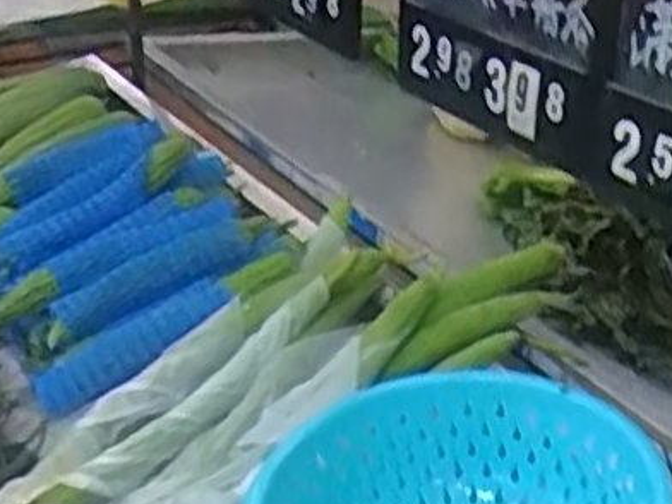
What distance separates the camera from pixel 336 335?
1.130 meters

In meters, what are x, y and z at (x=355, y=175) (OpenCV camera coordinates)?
(0.034, -0.130, 1.756)

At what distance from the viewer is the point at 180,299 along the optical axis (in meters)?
1.194

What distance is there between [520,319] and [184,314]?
0.374 m

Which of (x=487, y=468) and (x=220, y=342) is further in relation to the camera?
(x=220, y=342)

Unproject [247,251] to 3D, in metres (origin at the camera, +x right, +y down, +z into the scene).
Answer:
(-0.108, -0.001, 1.278)

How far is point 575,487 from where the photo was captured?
2.831 feet

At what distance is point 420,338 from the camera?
1.125m

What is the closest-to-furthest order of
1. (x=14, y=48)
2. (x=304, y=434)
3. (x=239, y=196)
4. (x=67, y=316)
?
(x=304, y=434) < (x=67, y=316) < (x=239, y=196) < (x=14, y=48)

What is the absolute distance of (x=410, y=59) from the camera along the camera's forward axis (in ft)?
3.817

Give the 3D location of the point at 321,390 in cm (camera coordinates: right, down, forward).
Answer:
(-1.5, 14.2, 106.3)

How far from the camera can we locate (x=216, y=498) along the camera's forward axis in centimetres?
101.0

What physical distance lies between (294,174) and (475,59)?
59.9cm

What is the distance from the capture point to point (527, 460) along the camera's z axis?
898mm

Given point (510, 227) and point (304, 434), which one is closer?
point (304, 434)

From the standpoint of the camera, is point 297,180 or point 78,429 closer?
point 78,429

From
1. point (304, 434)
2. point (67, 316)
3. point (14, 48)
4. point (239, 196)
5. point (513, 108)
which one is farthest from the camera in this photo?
point (14, 48)

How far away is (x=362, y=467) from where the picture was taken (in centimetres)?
91.5

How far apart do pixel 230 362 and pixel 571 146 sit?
42.7cm

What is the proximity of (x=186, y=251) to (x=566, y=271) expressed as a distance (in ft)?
1.558

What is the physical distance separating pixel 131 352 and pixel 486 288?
403 millimetres

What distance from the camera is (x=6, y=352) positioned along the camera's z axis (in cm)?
121.7

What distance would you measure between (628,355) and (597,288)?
104 mm
